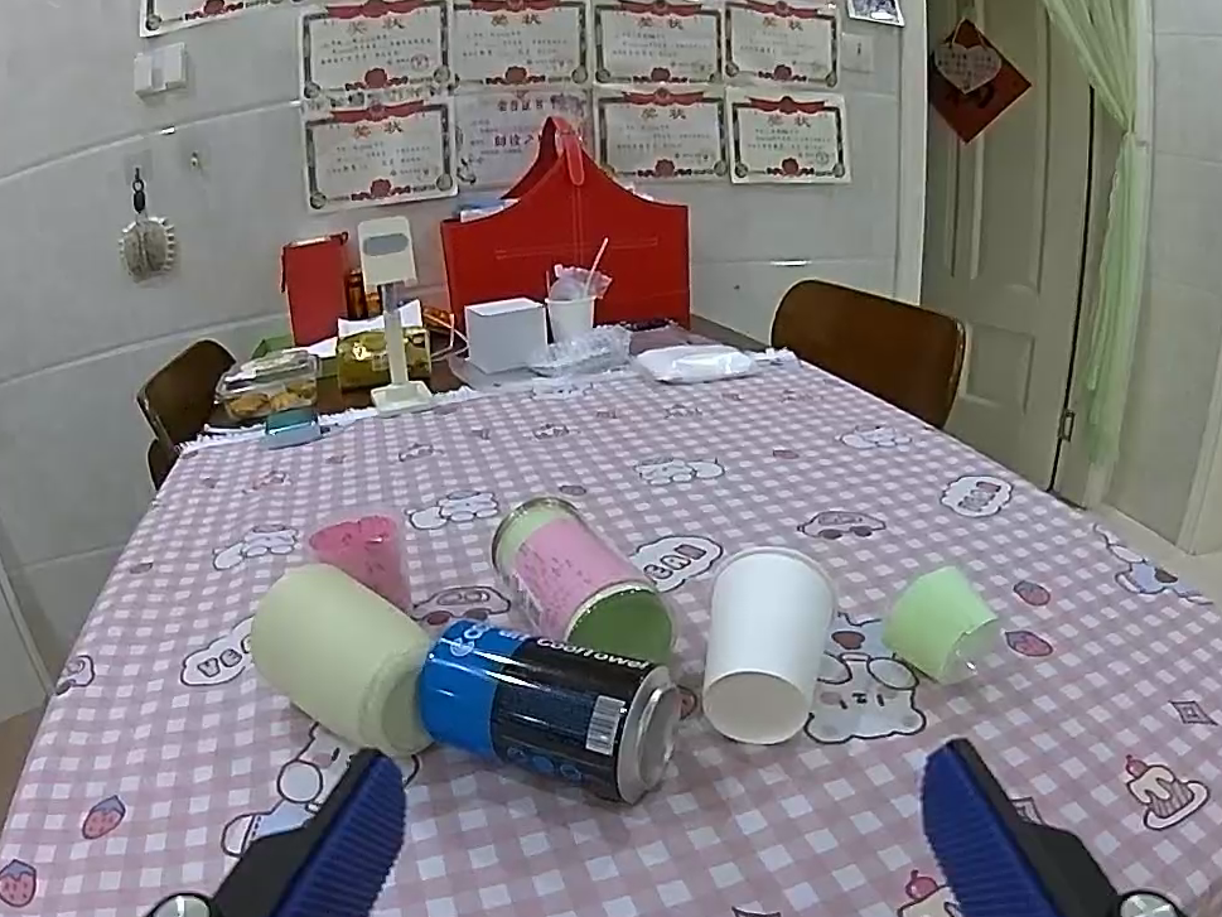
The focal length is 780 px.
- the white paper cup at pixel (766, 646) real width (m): 0.061
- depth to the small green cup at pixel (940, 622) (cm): 40.5
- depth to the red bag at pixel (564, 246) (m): 1.216
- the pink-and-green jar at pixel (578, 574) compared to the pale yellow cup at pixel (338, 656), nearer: pale yellow cup
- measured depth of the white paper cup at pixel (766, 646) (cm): 37.8
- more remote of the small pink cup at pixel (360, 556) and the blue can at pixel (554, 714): small pink cup
